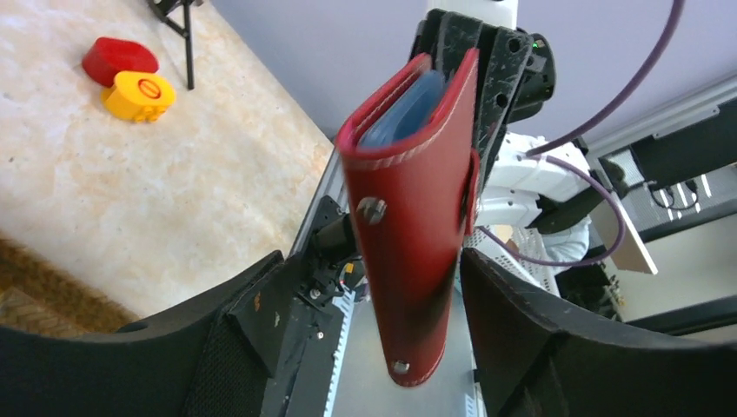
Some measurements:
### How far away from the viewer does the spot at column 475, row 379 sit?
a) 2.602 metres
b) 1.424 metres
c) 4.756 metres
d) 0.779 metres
d

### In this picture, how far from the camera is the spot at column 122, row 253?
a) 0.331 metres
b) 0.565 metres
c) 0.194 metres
a

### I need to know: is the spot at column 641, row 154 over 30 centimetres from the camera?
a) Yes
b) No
a

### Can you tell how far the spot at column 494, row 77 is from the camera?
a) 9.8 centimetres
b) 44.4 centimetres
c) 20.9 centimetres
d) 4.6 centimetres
c

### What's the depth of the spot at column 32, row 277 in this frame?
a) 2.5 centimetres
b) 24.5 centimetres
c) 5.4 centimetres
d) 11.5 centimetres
b

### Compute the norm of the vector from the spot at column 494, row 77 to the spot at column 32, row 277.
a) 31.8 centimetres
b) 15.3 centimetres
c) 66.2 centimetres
a

